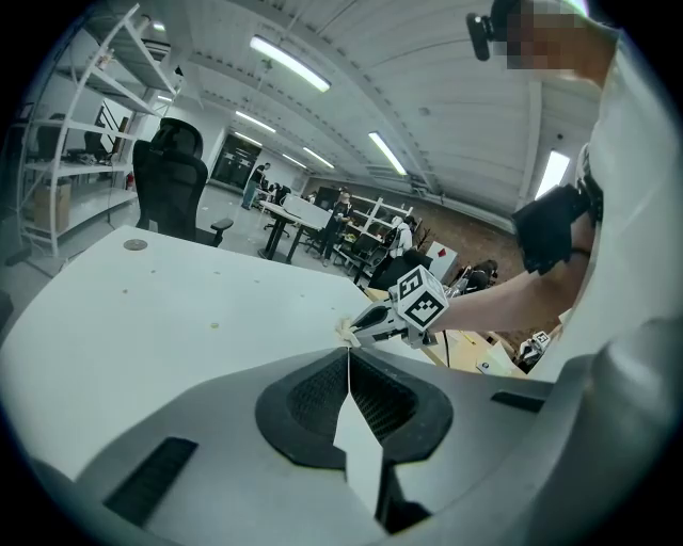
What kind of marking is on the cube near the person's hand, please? It has black-and-white, blocky square patterns, like printed tracking markers.
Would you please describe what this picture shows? This is a wide, fisheye view from a gripper over a white table in a workshop-like office, with a person's arm and a device bearing a black-and-white marker cube on the right, and chairs, shelves and several people in the background.
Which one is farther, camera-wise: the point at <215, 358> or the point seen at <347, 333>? the point seen at <347, 333>
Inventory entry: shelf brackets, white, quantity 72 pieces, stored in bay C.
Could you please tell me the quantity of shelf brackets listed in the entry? 72 pieces.
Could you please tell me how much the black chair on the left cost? I'm sorry, but the photo can't show what the chair cost.
